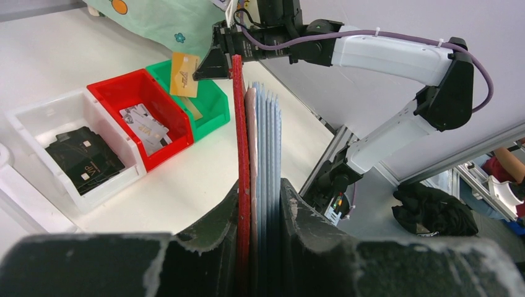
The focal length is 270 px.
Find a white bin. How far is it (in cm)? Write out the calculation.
Location: (46, 119)
Edges: (44, 101), (117, 192)
Apparent span = √((117 - 44)² + (192 - 101)²) = 117 px
Real span ≈ 18.4 cm
Depth = focal length · real span / apparent span = 270 · 18.4 / 117 = 42.5 cm
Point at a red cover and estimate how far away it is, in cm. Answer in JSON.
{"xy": [243, 225], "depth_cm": 9.4}
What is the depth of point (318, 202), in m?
0.696
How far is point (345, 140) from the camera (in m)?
0.904
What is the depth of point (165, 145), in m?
0.519
